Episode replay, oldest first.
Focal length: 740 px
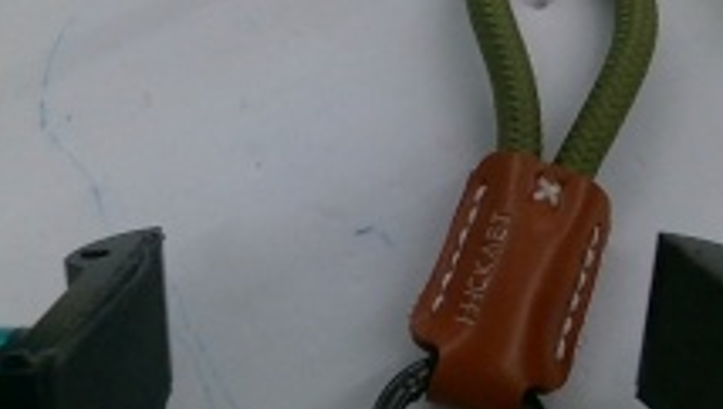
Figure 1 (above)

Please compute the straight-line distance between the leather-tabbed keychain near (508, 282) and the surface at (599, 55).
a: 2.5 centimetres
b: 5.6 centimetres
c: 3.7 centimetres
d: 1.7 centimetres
b
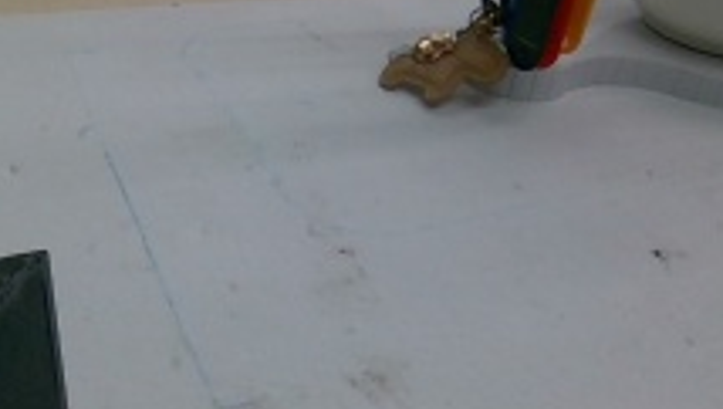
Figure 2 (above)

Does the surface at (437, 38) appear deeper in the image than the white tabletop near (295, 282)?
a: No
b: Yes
b
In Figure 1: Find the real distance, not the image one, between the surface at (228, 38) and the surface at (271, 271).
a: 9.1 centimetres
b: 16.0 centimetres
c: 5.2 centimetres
c
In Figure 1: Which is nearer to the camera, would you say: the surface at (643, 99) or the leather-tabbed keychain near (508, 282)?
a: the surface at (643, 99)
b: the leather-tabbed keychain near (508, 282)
b
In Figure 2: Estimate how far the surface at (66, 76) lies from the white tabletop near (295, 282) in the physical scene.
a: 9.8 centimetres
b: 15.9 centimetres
b
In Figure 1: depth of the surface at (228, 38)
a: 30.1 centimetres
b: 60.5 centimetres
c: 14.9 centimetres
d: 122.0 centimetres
c
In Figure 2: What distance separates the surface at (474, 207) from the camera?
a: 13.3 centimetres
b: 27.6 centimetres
b
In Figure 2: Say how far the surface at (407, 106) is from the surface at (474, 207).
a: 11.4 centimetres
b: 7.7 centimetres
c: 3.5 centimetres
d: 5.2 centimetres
b
